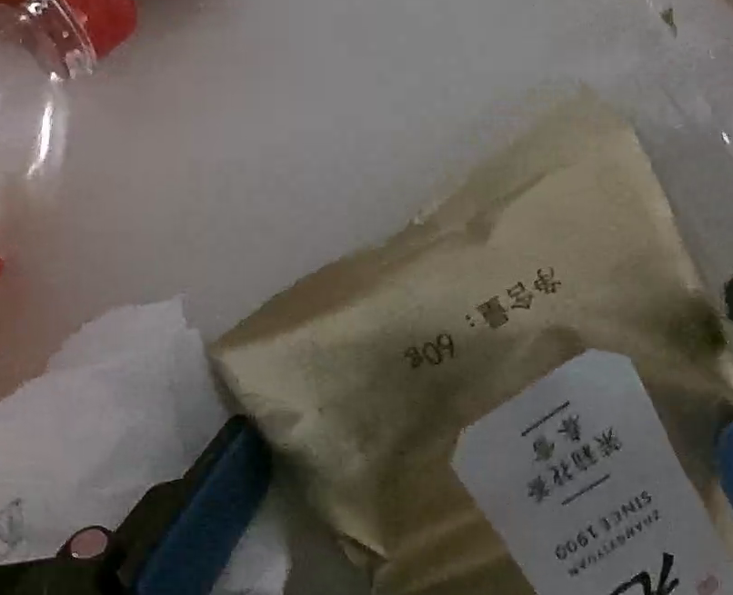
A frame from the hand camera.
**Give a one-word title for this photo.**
Packet

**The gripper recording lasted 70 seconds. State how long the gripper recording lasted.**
70 seconds

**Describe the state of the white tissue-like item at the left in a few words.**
Crumpled and creased

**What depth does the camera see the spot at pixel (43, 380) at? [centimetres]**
12.5 cm.

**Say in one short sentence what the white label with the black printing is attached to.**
The white label is on the gold packet.

